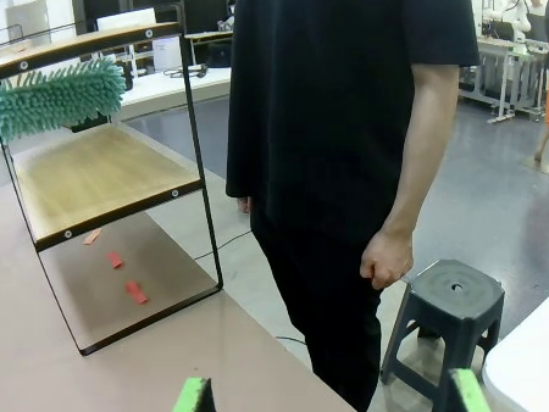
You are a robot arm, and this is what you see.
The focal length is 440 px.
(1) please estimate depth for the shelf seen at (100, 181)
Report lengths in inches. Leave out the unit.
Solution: 21.4
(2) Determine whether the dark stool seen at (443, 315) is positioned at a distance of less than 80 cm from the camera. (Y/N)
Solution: N
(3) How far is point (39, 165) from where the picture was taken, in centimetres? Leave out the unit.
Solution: 63.6
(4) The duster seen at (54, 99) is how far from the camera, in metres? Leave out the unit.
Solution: 0.672
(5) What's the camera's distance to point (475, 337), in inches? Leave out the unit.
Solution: 44.4
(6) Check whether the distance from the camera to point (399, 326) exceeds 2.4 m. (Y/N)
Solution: N
